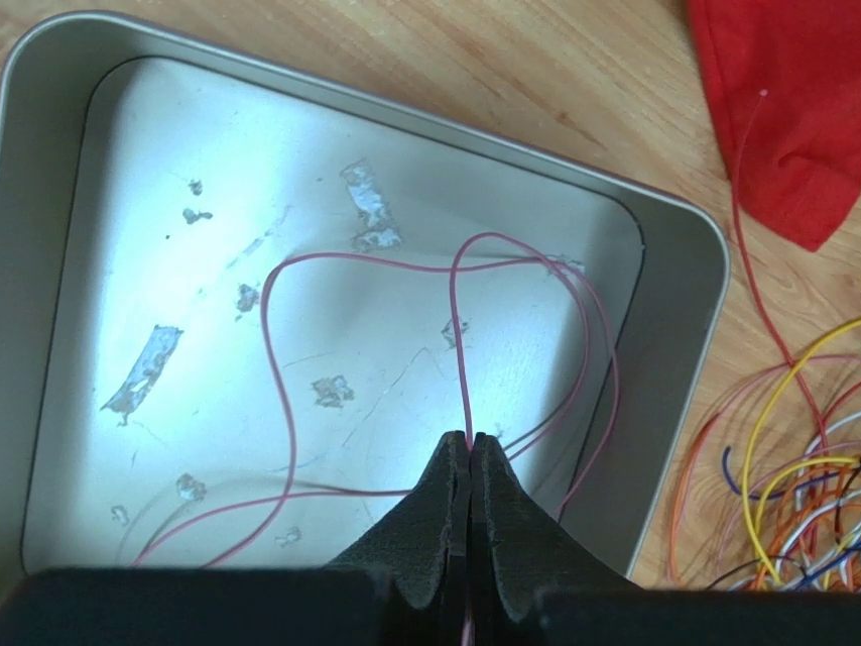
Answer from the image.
Operator question: is the grey tray seen at [194, 165] to the gripper's left in this view?
yep
what is distance of the grey tray seen at [194, 165] to the camera
(Unit: inches)
7.8 inches
